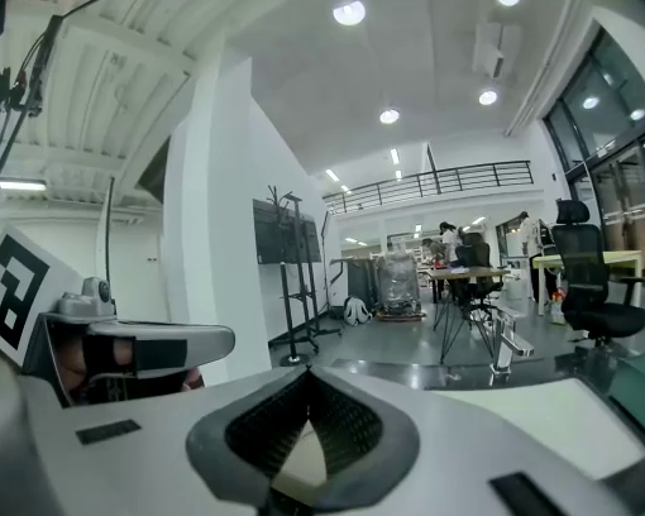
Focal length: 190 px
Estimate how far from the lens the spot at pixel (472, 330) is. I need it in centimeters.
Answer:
~183 cm
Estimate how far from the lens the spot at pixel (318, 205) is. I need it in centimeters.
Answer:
~353 cm
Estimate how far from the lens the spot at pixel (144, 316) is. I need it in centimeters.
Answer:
~252 cm
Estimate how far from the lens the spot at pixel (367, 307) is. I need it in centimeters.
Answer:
~306 cm
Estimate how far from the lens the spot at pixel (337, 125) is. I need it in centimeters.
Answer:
~523 cm
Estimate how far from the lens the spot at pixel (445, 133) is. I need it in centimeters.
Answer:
~492 cm
